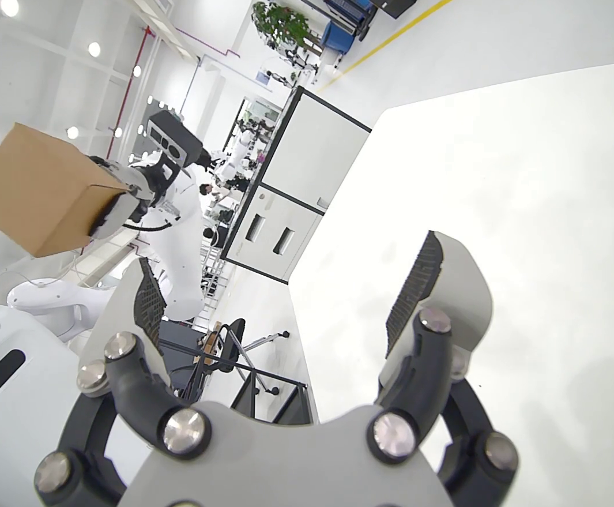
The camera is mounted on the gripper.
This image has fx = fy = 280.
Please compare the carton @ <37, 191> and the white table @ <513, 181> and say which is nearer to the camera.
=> the carton
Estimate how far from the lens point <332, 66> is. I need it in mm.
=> 4237 mm
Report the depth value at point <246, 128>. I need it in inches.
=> 78 in
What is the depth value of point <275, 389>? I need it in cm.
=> 221 cm
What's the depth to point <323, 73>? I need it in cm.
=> 446 cm
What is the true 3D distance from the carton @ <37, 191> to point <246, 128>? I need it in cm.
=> 200 cm
